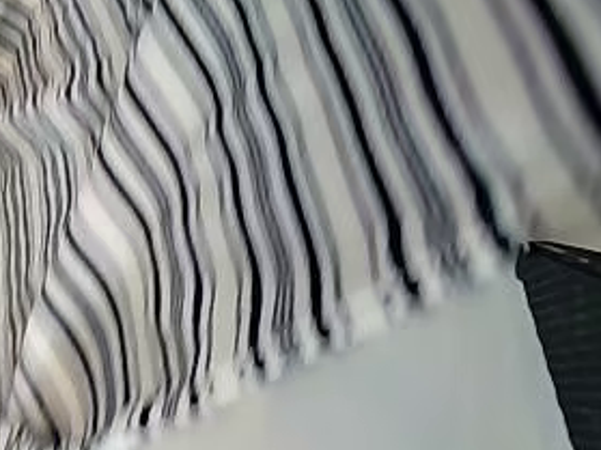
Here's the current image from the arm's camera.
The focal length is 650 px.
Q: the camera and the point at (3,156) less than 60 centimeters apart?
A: Yes
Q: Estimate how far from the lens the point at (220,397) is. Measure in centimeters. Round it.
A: 16 centimeters
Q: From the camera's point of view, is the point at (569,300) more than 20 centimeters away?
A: No
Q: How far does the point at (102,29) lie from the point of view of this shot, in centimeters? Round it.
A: 25 centimeters
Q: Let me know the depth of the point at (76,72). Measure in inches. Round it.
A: 10 inches
